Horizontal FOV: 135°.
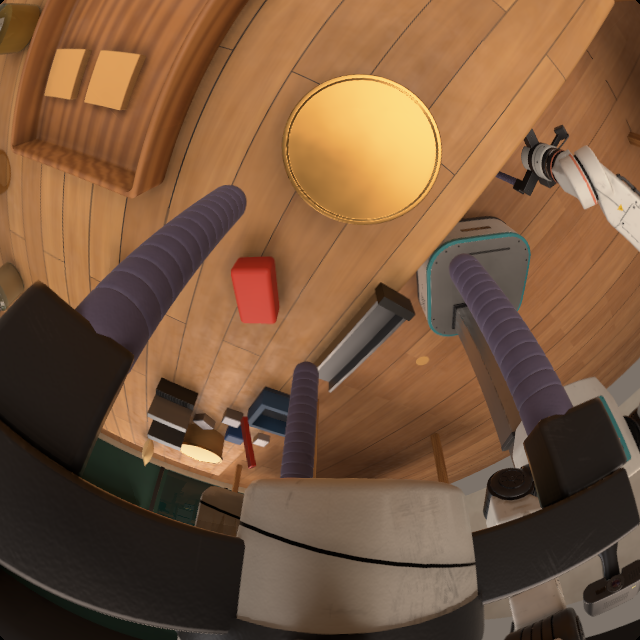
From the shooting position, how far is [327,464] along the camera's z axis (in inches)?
116.42

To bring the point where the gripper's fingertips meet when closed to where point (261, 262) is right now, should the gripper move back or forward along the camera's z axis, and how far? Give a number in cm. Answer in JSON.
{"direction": "forward", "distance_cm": 26.6}

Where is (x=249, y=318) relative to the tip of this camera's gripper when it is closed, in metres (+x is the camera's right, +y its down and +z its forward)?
(-0.128, 0.016, 0.310)

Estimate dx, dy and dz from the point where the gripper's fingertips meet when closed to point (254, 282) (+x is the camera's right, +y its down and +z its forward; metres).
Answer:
(-0.108, -0.039, 0.263)

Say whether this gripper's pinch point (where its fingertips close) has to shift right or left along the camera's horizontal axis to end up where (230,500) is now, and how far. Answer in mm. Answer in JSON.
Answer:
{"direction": "left", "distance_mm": 29}

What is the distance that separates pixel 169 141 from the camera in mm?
277

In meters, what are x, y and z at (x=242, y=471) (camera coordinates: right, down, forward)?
(-1.119, 2.187, 3.384)

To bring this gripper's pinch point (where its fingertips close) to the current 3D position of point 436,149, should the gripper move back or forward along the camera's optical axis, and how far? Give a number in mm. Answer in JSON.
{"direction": "forward", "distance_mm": 95}

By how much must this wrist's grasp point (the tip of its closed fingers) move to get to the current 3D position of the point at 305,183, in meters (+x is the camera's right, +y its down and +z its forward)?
(-0.024, -0.131, 0.131)

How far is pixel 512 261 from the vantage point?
35.58 inches

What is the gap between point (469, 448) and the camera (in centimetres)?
275.5

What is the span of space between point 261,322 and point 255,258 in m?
0.109

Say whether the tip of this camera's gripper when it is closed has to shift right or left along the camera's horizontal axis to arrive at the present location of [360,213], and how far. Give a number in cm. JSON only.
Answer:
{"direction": "right", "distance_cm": 3.8}

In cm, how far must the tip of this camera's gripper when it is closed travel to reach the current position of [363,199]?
18.7

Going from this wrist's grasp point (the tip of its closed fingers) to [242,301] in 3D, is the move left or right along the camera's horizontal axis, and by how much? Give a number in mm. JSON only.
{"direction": "left", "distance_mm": 134}

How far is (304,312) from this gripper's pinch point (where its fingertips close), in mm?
364

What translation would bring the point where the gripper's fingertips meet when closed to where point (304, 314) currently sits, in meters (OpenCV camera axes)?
(-0.037, 0.008, 0.365)

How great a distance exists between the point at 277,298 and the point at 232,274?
9.5cm

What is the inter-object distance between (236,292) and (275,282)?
66mm

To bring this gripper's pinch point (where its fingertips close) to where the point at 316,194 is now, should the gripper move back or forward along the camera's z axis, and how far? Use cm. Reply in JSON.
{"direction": "forward", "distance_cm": 13.9}
